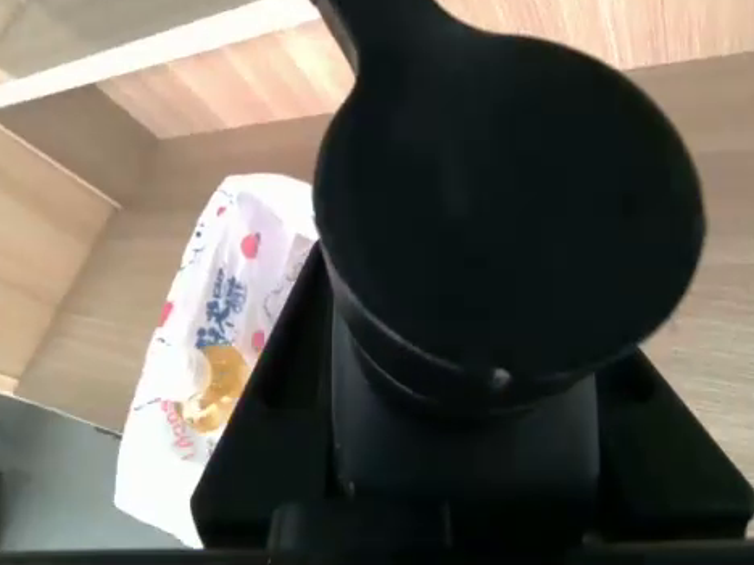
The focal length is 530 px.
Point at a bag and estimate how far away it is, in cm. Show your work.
Pixel: (252, 237)
Opposite edges: (146, 522), (276, 175)
Apparent span = √((276 - 146)² + (522 - 175)²) = 371 px
Actual span ≈ 34.7 cm
Depth = focal length · actual span / apparent span = 530 · 34.7 / 371 = 49.6 cm
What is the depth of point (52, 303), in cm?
79.8
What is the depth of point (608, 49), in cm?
46.0
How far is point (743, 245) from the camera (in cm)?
40.6
